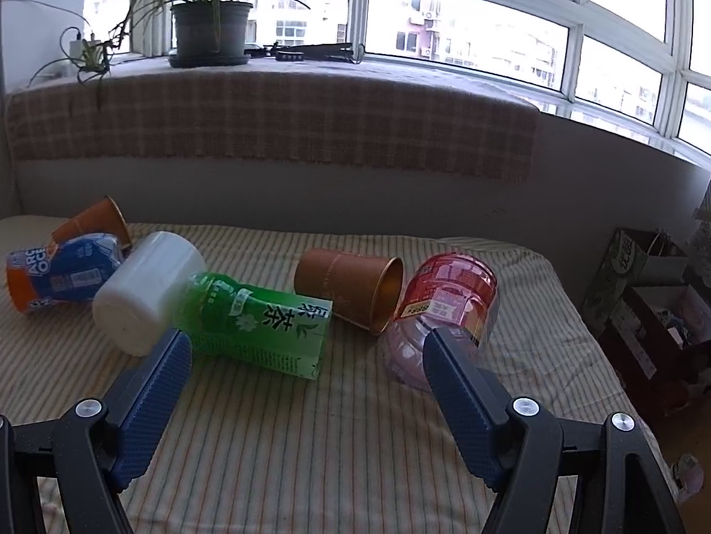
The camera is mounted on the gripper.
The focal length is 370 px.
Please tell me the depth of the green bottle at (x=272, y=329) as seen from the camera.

approximately 24.8 centimetres

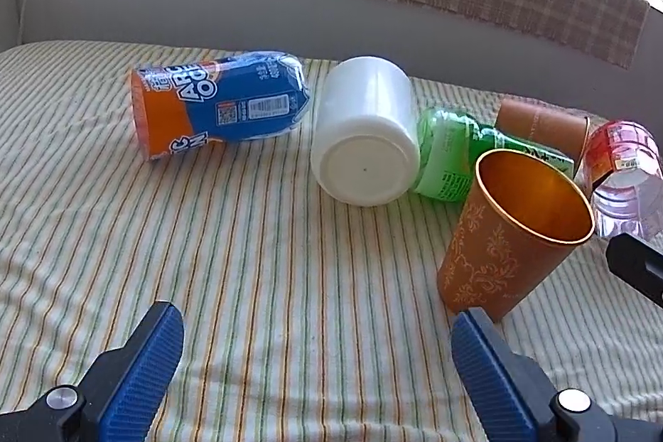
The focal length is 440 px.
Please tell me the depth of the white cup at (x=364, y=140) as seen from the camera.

approximately 25.2 centimetres

